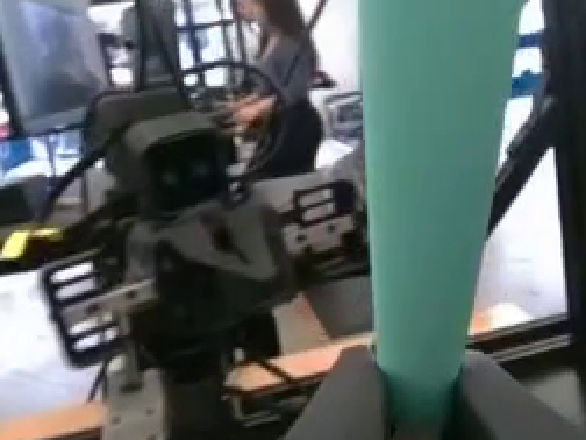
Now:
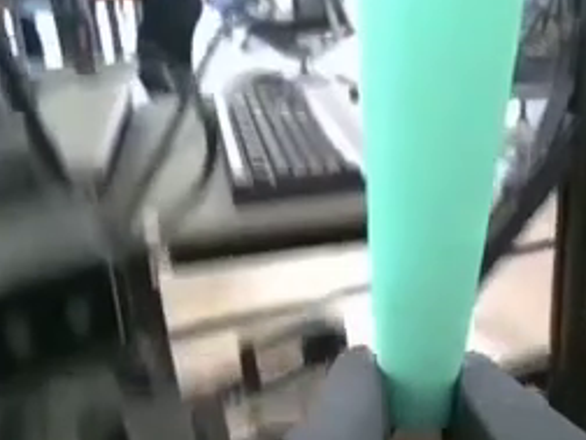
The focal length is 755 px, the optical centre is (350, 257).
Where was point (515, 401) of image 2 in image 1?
on the gripper
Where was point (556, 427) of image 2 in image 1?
on the gripper
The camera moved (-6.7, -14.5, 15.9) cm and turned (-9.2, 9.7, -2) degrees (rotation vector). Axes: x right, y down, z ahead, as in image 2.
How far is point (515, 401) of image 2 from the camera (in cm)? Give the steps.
Same point in image 1: it moves with the camera, so can't triangulate
Estimated depth ~ 8.7 cm
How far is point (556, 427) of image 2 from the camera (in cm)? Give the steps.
Same point in image 1: it moves with the camera, so can't triangulate
Estimated depth ~ 8.0 cm
